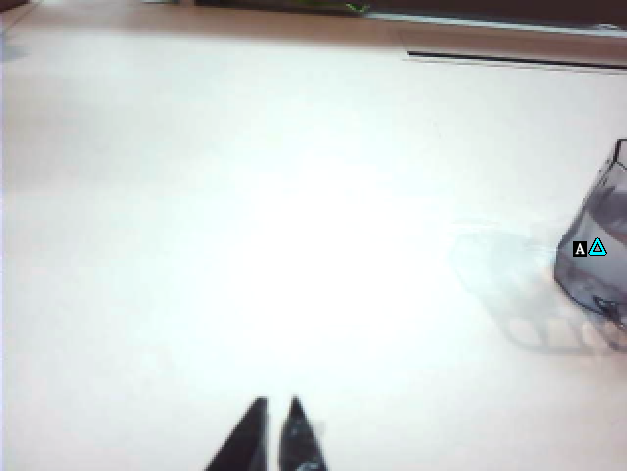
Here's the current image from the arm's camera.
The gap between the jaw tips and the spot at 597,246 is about 26.8cm.
